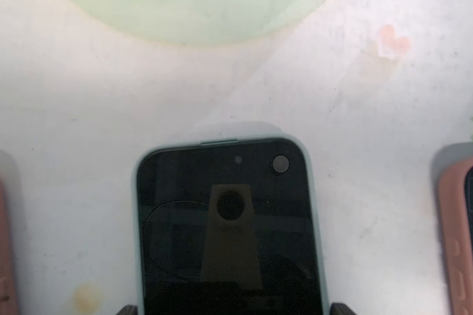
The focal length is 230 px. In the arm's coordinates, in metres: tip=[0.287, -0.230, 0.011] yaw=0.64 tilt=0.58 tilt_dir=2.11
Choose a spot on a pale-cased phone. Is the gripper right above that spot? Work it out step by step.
Pale-cased phone: at (230, 243)
Going straight down, the gripper lands at: (233, 308)
Offset right in the image ≈ -0.001 m
Offset up in the image ≈ 0.026 m
Image right, in the arm's axes = (cos(yaw), sin(yaw)) = (cos(0.64), sin(0.64)) = (0.802, 0.597)
Image up, in the arm's axes = (-sin(yaw), cos(yaw)) = (-0.597, 0.802)
Move = offset right * image right + offset up * image up = -0.001 * (0.802, 0.597) + 0.026 * (-0.597, 0.802) = (-0.016, 0.020) m
Goal = tip + move = (0.287, -0.230) + (-0.016, 0.020) = (0.271, -0.210) m
Length of the move = sqrt((-0.016)^2 + 0.020^2) = 0.026 m
Lined up (within 0.02 m)? 0.026 >= 0.02, so no
